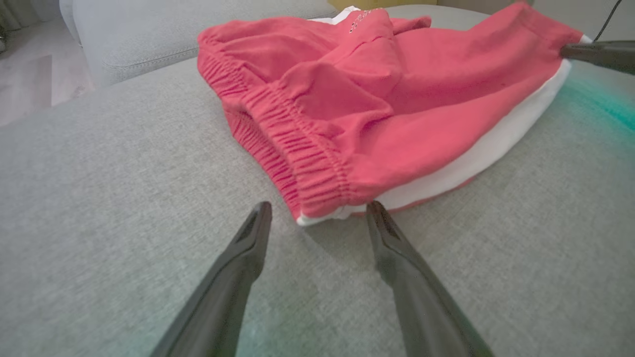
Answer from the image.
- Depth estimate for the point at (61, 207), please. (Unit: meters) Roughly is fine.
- 0.13 m.
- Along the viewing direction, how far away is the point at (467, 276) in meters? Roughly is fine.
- 0.10 m.
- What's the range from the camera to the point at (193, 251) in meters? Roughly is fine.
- 0.11 m.
